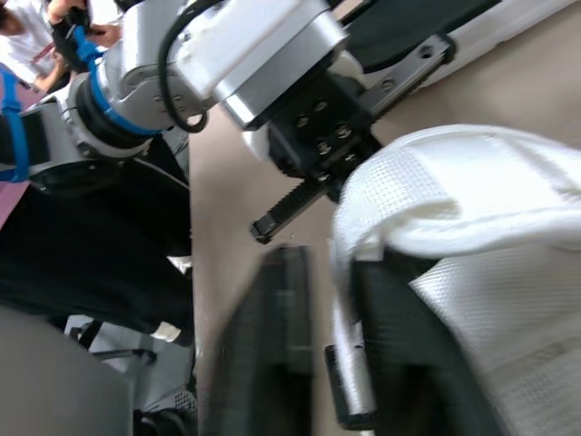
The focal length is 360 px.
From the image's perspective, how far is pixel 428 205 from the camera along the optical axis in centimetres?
7.7

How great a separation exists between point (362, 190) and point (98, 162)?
262 mm

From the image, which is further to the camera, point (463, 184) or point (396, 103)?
point (396, 103)

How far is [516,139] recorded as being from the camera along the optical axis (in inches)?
3.56

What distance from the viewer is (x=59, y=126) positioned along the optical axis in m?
0.266

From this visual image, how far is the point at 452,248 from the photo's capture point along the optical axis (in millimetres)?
74

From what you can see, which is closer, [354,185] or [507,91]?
[354,185]

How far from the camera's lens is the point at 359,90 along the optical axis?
0.152 meters

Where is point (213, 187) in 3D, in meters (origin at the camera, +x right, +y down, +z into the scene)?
(-0.067, -0.030, 0.315)

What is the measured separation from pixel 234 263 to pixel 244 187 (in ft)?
0.214

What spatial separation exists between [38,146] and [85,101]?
0.058 m

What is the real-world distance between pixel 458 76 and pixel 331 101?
0.369 feet

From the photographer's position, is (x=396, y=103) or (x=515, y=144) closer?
(x=515, y=144)

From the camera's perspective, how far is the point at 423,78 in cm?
14.3

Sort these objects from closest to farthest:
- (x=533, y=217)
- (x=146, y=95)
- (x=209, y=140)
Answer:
(x=533, y=217) → (x=146, y=95) → (x=209, y=140)

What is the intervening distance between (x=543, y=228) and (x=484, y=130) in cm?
3.4

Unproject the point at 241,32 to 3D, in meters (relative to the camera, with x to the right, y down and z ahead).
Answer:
(-0.015, -0.059, 0.109)

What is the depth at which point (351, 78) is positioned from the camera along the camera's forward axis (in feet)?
0.506

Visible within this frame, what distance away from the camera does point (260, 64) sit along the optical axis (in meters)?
0.114

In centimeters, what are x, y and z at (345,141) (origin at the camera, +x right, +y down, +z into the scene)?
(2.2, -3.3, 14.4)

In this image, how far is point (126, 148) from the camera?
272mm

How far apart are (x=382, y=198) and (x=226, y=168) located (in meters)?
0.250

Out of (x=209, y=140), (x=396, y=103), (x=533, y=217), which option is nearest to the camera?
(x=533, y=217)
